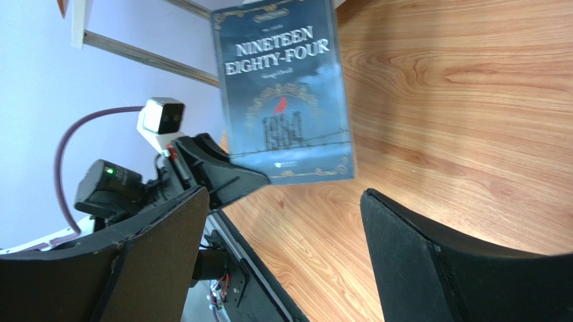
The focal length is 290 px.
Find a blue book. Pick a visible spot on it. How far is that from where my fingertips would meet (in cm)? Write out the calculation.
Where the fingertips would meet: pixel (281, 193), depth ~ 14.9 cm
Blue book: pixel (289, 135), depth ~ 32.0 cm
Forward = object depth - fingertip depth = 32.0 - 14.9 = 17.1 cm
Right of the fingertips ~ 0.8 cm
Down from the fingertips ~ -4.4 cm
Total distance = sqrt(forward**2 + right**2 + down**2) = sqrt(17.1**2 + 0.8**2 + (-4.4)**2) = 17.7 cm
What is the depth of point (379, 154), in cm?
36.0
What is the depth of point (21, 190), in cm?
66.3
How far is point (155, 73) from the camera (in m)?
0.69
